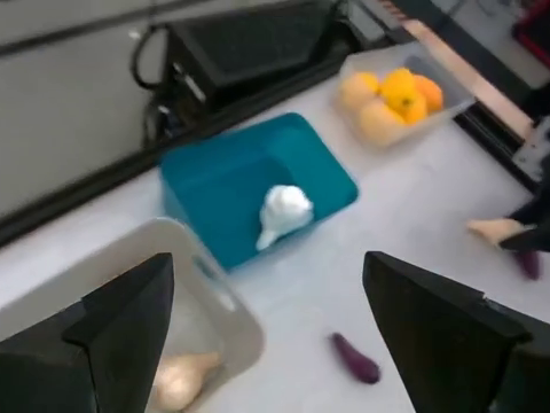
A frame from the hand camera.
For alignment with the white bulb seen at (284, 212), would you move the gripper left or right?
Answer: right
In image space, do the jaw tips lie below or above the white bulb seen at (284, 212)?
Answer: below
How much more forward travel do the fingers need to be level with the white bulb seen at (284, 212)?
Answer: 26 cm
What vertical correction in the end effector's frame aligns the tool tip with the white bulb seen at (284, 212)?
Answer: 8 cm down
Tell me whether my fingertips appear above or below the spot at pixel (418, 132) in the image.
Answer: below
